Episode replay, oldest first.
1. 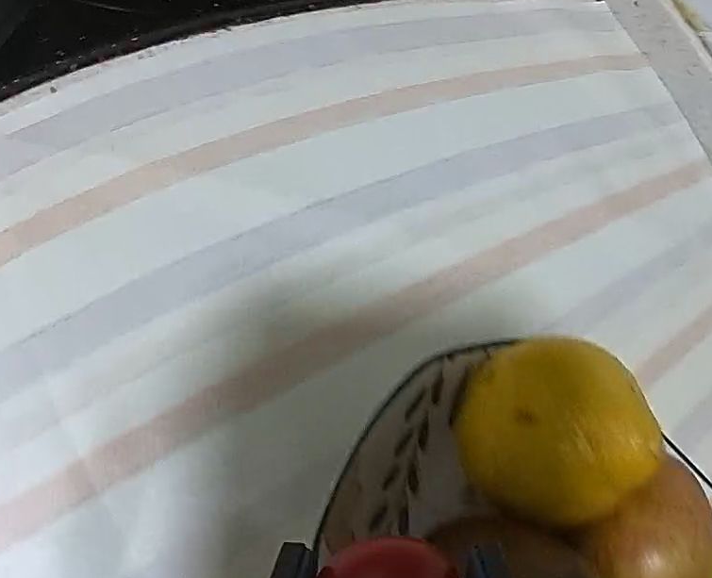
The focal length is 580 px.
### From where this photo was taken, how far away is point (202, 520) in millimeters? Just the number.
172

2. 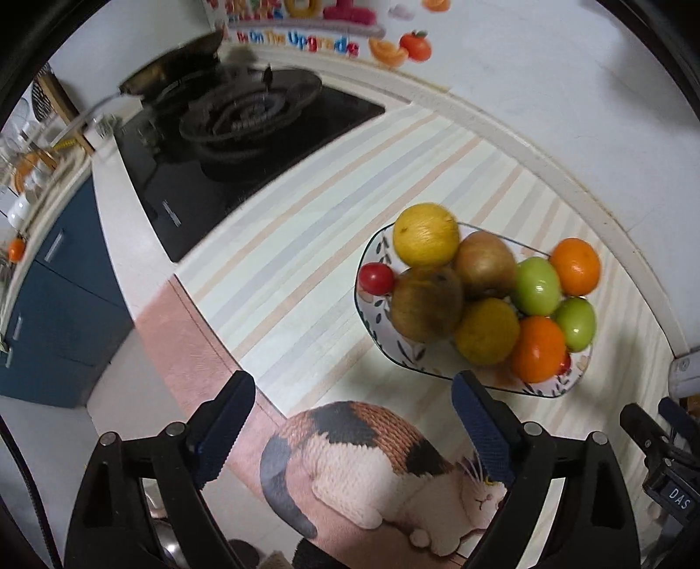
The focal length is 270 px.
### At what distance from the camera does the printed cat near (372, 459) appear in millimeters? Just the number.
213

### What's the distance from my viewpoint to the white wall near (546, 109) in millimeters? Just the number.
229

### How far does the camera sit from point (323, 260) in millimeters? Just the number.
279

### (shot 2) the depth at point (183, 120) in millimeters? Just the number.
314

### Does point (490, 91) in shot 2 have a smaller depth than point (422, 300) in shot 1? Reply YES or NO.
NO

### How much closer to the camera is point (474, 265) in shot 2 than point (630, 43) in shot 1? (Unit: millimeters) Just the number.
143

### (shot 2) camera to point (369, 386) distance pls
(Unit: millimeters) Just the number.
236

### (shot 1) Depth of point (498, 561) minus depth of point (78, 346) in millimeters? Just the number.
-76

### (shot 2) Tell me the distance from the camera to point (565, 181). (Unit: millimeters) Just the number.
284

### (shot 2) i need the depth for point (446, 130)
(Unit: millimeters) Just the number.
353

